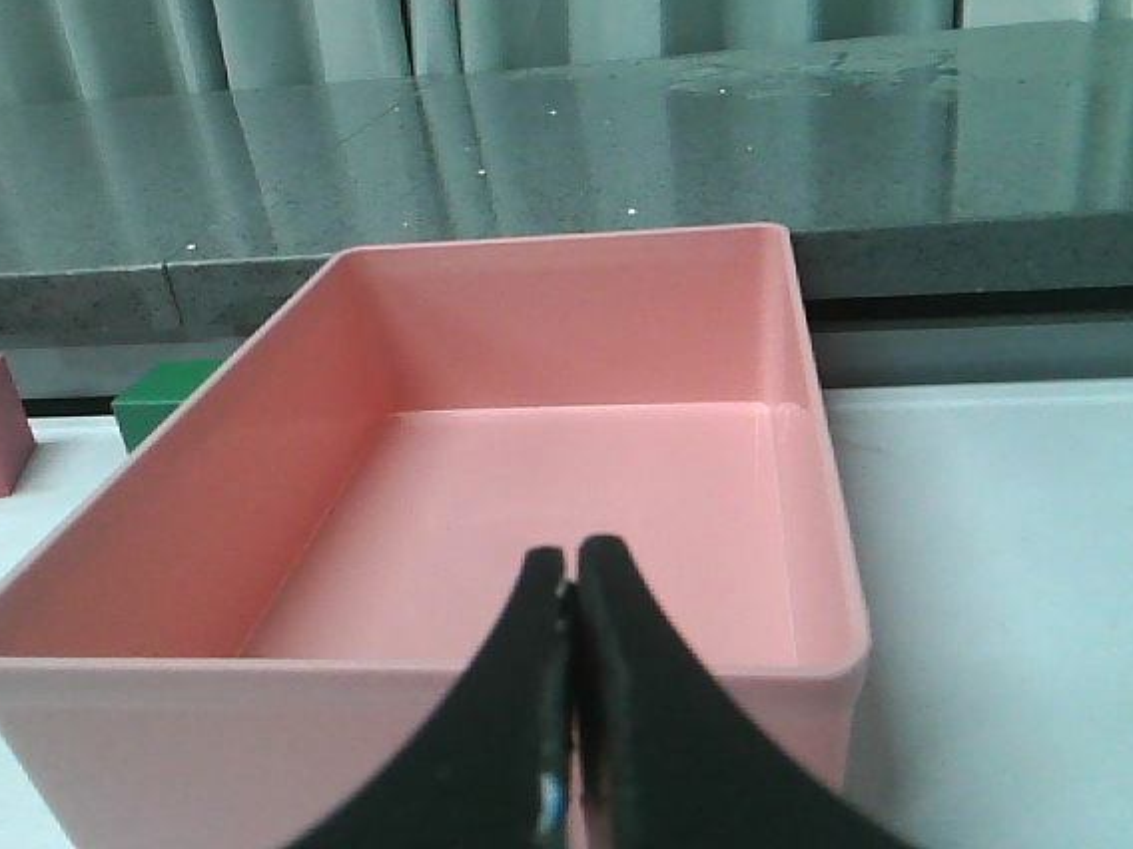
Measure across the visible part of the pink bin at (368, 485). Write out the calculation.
Real span ≈ 24.2 cm
Edge pixels: (6, 580), (839, 490)
Span in the image = √((839 − 6)² + (580 − 490)²) = 838 px
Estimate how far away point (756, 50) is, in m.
1.05
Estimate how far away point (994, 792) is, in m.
0.30
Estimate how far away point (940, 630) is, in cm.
36.9
